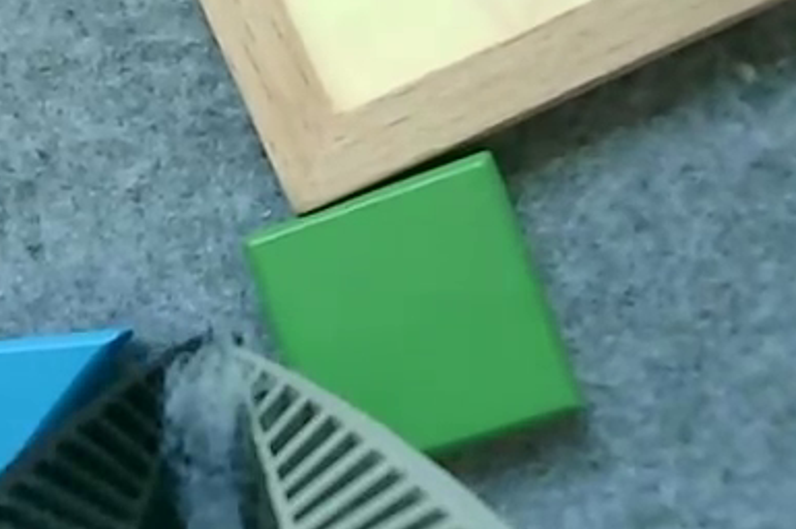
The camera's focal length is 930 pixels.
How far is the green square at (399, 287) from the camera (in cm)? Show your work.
Physical size ≈ 3.4 cm
Edge pixels: (366, 196), (455, 443)
Size in pixels = √((455 - 366)² + (443 - 196)²) = 263 px
Depth = focal length · physical size / size in pixels = 930 · 3.4 / 263 = 12.0 cm
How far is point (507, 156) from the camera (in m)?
0.129
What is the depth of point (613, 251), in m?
0.126
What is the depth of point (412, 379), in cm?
12.0
